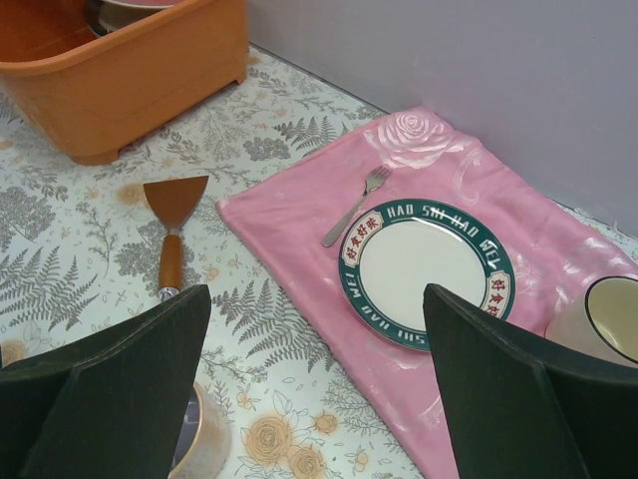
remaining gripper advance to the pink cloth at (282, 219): 10.4 in
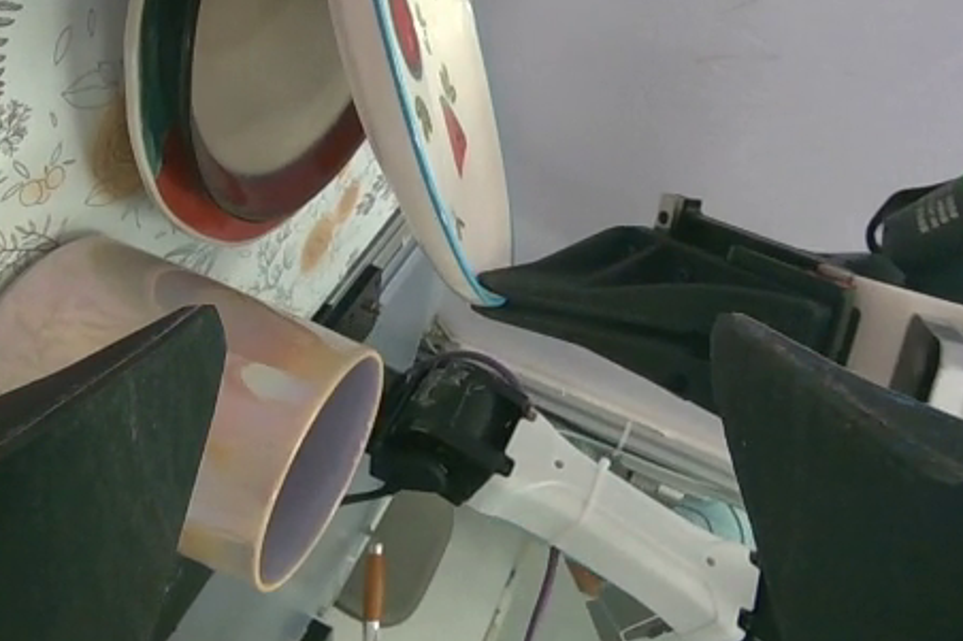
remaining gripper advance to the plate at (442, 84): 6.6 in
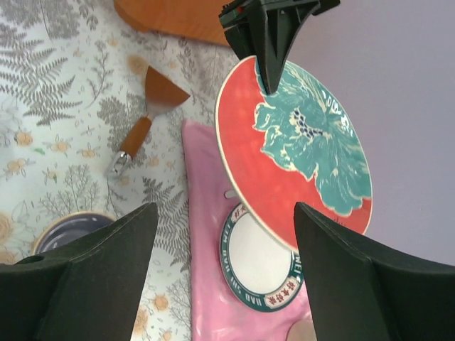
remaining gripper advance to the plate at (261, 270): 4.2 in
